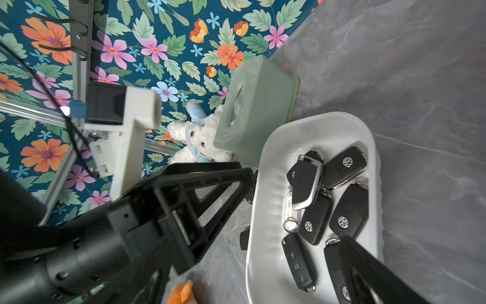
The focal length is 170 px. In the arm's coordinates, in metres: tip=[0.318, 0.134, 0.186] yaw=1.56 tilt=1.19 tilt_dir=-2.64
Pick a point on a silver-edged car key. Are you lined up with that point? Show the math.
Silver-edged car key: pixel (306, 184)
Spot straight below the gripper: (369, 245)
Offset right in the image: about -0.050 m
Offset up in the image: about 0.071 m
Image right, in the arm's axes = (cos(yaw), sin(yaw)) = (cos(1.56), sin(1.56)) = (0.011, 1.000)
Image up, in the arm's axes = (-sin(yaw), cos(yaw)) = (-1.000, 0.011)
Move = offset right * image right + offset up * image up = -0.050 * (0.011, 1.000) + 0.071 * (-1.000, 0.011) = (-0.072, -0.049) m
New position = tip + move = (0.318, 0.134) + (-0.072, -0.049) = (0.246, 0.085) m
Length of the move = sqrt((-0.072)^2 + (-0.049)^2) = 0.087 m
Lined up (within 0.02 m)? 0.087 >= 0.02, so no
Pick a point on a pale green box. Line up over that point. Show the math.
Pale green box: pixel (257, 105)
Spot straight below the gripper: (369, 245)
Offset right in the image: about -0.093 m
Offset up in the image: about 0.207 m
Image right, in the arm's axes = (cos(yaw), sin(yaw)) = (cos(1.56), sin(1.56)) = (0.011, 1.000)
Image up, in the arm's axes = (-sin(yaw), cos(yaw)) = (-1.000, 0.011)
Move = offset right * image right + offset up * image up = -0.093 * (0.011, 1.000) + 0.207 * (-1.000, 0.011) = (-0.208, -0.091) m
New position = tip + move = (0.318, 0.134) + (-0.208, -0.091) = (0.110, 0.043) m
Length of the move = sqrt((-0.208)^2 + (-0.091)^2) = 0.227 m
Lined up already (within 0.02 m)? 0.227 >= 0.02, so no
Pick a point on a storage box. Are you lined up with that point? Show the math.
Storage box: pixel (259, 199)
Spot straight below the gripper: (369, 245)
Offset right in the image: about -0.115 m
Offset up in the image: about 0.058 m
Image right, in the arm's axes = (cos(yaw), sin(yaw)) = (cos(1.56), sin(1.56)) = (0.011, 1.000)
Image up, in the arm's axes = (-sin(yaw), cos(yaw)) = (-1.000, 0.011)
Move = offset right * image right + offset up * image up = -0.115 * (0.011, 1.000) + 0.058 * (-1.000, 0.011) = (-0.059, -0.114) m
New position = tip + move = (0.318, 0.134) + (-0.059, -0.114) = (0.259, 0.020) m
Length of the move = sqrt((-0.059)^2 + (-0.114)^2) = 0.128 m
Lined up (within 0.02 m)? 0.128 >= 0.02, so no
